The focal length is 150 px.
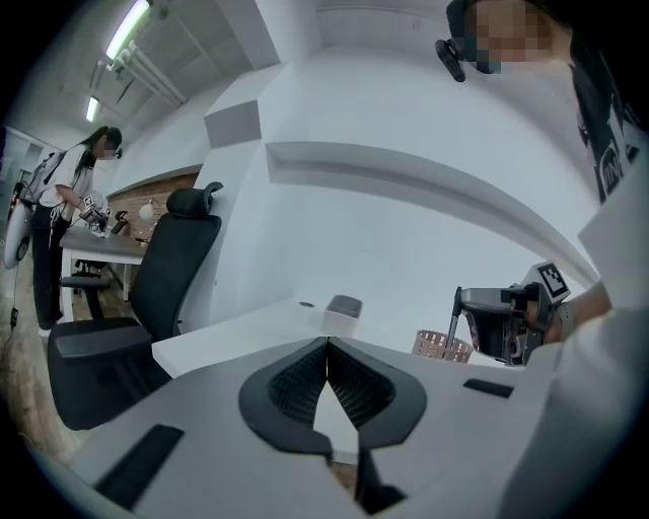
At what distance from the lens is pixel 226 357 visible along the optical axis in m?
0.19

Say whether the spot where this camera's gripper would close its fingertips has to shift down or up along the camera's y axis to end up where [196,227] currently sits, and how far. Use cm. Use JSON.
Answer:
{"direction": "up", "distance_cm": 17.6}

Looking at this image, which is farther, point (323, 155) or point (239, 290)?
point (239, 290)

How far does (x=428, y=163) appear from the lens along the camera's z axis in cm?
54.4

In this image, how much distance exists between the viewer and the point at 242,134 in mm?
619

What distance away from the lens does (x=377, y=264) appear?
0.68m

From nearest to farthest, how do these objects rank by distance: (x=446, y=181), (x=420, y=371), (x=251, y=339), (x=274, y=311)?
(x=420, y=371) < (x=251, y=339) < (x=274, y=311) < (x=446, y=181)

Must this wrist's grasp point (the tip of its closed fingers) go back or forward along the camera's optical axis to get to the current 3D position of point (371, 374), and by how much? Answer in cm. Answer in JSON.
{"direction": "back", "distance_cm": 4.6}

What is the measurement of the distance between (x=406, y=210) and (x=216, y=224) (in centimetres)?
81.3

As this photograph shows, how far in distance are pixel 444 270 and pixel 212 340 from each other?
0.89 metres

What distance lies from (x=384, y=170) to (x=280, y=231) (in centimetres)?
62.7

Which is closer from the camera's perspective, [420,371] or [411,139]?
[420,371]

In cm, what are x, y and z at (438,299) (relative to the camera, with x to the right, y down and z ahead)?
(54.7, 19.3, 62.7)

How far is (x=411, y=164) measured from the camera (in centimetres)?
59.1

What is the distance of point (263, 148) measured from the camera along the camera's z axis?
2.159 feet

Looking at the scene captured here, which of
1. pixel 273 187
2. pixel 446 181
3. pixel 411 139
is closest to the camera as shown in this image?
pixel 411 139

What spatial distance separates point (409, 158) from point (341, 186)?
0.35 m

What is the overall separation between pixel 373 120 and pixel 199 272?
1.12m

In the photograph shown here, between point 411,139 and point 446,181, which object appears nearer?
point 411,139

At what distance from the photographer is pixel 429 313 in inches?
24.81

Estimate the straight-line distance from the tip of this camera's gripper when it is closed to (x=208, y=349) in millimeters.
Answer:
237

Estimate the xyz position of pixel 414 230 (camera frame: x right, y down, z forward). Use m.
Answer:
(0.425, -0.138, 0.663)

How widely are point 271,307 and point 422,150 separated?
89.5 centimetres

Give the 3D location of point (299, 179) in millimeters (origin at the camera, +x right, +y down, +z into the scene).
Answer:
(-138, -436, 775)

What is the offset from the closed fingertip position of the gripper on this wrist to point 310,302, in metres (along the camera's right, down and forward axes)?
(-0.077, 0.155, 0.611)

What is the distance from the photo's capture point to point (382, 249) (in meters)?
0.68

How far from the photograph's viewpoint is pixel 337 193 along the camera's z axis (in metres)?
0.73
